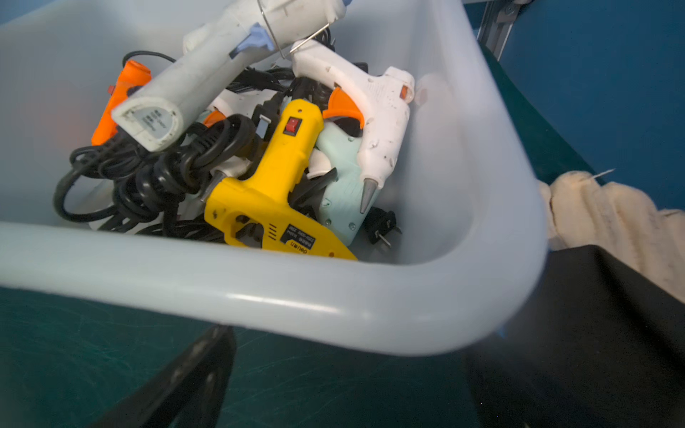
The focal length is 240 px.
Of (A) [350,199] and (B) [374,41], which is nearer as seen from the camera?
(A) [350,199]

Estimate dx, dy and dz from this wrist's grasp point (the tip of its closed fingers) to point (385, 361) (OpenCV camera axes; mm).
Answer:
(24, 45, 65)

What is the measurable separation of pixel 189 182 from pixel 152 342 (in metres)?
0.12

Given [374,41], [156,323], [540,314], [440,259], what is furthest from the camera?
[374,41]

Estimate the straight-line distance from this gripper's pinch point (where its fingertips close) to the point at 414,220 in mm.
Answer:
91

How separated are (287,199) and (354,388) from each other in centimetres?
12.2

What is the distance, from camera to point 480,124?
9.2 centimetres

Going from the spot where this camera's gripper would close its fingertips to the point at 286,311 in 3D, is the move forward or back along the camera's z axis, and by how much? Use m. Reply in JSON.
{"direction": "back", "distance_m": 0.033}

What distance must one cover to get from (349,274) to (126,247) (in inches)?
2.72

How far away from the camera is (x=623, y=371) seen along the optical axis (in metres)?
0.12

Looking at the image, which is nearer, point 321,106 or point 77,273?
point 77,273

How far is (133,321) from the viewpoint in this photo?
0.18 m

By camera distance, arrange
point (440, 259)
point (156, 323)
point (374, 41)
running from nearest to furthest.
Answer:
point (440, 259)
point (156, 323)
point (374, 41)

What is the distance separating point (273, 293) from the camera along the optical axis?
0.205 feet

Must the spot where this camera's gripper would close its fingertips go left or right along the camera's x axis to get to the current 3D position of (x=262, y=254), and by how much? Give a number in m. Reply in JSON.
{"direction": "left", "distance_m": 0.028}

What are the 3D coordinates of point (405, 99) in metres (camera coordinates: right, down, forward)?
(0.053, -0.083, 0.202)

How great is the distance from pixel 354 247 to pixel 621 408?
161 mm

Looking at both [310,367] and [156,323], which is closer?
[310,367]

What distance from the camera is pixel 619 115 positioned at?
0.24m

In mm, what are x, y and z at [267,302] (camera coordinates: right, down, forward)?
(-19, 23, 62)

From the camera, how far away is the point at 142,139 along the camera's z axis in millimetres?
132

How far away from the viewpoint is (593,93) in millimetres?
263

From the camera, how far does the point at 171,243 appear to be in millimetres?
73

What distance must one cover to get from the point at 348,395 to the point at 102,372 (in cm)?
17.1

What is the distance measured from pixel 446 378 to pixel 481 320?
0.411ft

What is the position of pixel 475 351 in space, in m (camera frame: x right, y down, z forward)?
(0.051, 0.052, 0.091)

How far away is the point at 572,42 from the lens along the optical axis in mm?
282
